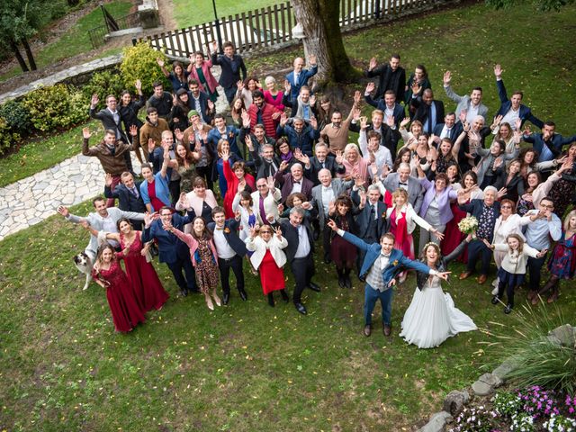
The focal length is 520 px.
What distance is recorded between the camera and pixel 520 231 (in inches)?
321

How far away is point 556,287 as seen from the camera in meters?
8.57

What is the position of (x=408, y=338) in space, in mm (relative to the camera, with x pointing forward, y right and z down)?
(8133, 1877, 1919)

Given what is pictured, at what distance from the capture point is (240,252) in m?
8.59

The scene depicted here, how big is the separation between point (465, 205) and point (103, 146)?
6.87m

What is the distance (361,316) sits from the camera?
8750mm

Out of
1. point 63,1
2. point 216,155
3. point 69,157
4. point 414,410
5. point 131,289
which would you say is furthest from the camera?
point 63,1

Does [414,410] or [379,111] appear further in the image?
[379,111]

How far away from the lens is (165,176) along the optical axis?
9820 millimetres

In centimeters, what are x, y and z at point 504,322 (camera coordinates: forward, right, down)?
(831, 346, 170)

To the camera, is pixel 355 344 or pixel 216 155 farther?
pixel 216 155

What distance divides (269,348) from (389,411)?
2.10 metres

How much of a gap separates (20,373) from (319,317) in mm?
4944

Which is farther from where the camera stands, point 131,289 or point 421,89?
point 421,89

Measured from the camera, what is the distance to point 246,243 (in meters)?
8.45

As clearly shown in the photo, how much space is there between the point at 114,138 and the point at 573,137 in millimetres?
8783

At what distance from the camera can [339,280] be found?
940 centimetres

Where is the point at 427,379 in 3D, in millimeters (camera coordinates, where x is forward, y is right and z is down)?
(7578, 2037, 2378)

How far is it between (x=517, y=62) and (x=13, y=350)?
14.4m

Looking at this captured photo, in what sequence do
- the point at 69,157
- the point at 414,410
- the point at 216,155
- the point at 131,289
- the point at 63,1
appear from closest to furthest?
the point at 414,410, the point at 131,289, the point at 216,155, the point at 69,157, the point at 63,1

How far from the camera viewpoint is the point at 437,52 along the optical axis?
15695 millimetres

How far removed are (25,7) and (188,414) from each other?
56.4ft

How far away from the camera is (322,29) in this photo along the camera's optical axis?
1384 centimetres
